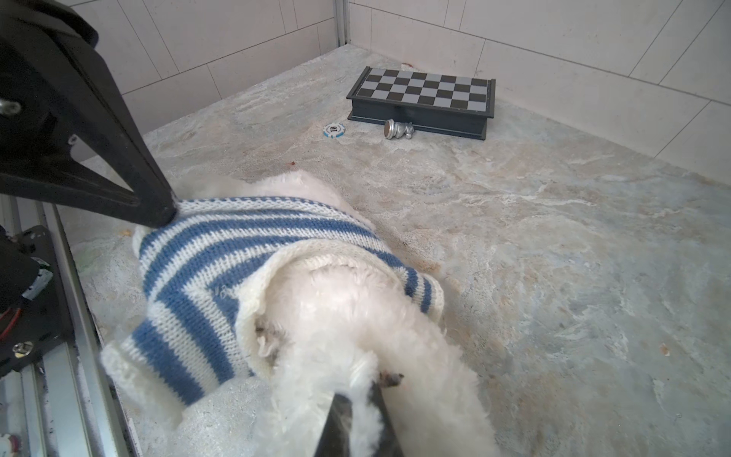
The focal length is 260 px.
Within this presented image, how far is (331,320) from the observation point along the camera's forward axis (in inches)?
4.26

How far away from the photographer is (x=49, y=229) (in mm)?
369

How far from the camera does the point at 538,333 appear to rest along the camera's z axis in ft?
0.849

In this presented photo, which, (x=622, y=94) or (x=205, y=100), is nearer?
(x=622, y=94)

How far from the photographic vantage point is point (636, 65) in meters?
0.381

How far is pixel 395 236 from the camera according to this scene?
0.334 meters

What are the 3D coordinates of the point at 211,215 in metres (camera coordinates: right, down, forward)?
(-0.073, -0.015, 0.134)

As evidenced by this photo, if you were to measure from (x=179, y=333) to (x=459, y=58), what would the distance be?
671mm

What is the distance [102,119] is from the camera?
10.9 cm

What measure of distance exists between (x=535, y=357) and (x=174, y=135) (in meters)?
0.643

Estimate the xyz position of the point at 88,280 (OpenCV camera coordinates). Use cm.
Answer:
(-32.8, 4.0, 32.1)

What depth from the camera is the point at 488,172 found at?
15.44 inches

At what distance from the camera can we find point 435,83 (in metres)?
0.475

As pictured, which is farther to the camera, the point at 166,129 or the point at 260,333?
the point at 166,129

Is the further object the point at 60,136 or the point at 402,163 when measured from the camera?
the point at 402,163

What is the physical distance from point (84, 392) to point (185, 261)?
259mm

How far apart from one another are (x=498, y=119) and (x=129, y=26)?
2.237ft

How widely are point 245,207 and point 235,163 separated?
13.53 inches

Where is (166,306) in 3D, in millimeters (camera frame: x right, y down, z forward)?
(-79, 24, 110)

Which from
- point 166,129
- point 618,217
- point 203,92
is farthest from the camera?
point 203,92

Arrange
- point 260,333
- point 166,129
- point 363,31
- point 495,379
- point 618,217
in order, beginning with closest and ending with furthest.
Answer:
point 260,333
point 495,379
point 618,217
point 166,129
point 363,31

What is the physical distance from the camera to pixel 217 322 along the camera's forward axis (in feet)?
0.377

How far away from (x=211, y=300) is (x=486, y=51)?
63.7 cm
